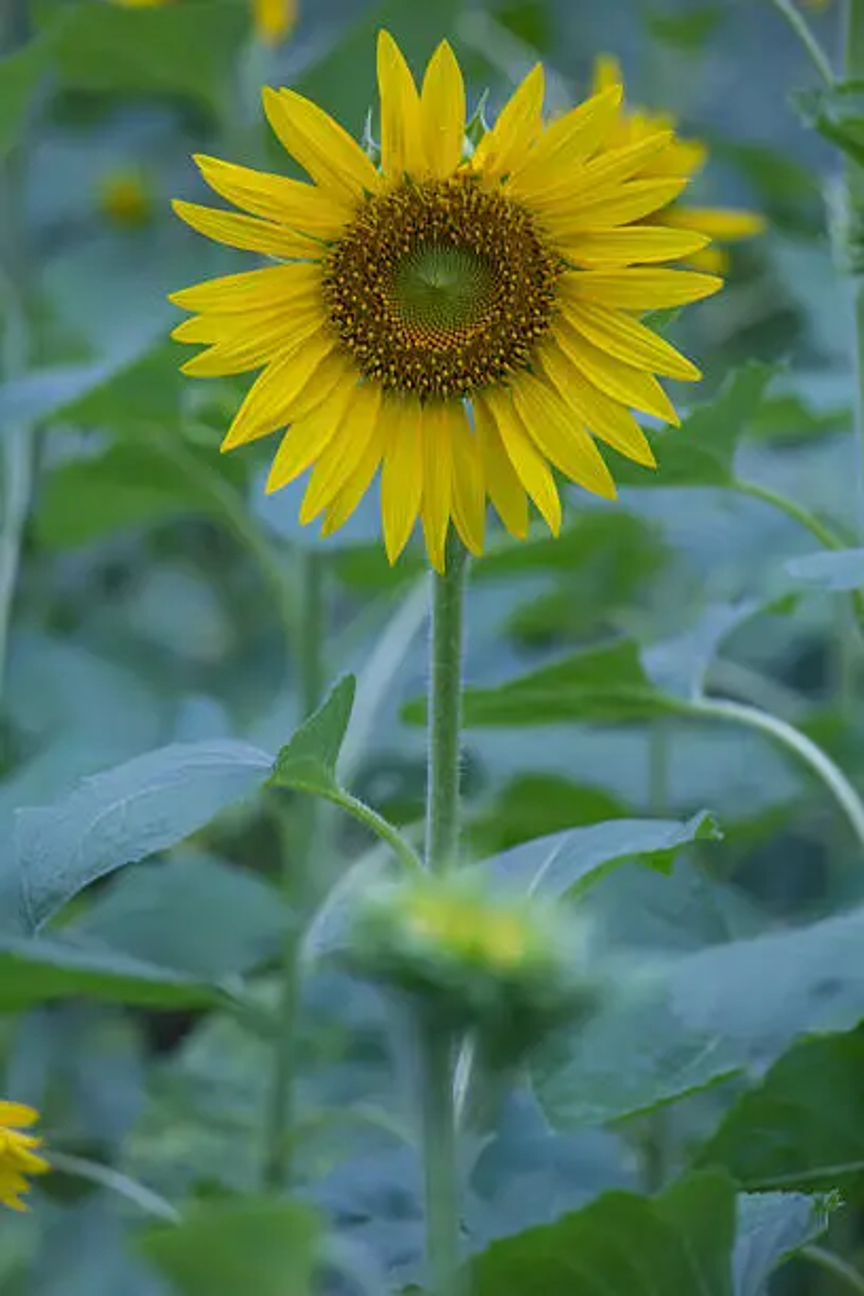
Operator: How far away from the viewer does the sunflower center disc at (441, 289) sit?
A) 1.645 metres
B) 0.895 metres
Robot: B) 0.895 metres
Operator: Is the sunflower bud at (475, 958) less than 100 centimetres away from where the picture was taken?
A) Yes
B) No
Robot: A) Yes
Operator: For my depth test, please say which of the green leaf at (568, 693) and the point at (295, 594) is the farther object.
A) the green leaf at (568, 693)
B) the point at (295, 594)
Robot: B) the point at (295, 594)
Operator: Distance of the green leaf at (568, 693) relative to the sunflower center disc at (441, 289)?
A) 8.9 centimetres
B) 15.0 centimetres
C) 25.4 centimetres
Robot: B) 15.0 centimetres
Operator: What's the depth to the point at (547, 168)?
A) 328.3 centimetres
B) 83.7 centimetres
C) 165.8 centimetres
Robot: B) 83.7 centimetres
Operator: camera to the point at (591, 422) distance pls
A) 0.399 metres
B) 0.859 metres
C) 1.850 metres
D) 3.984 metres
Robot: B) 0.859 metres
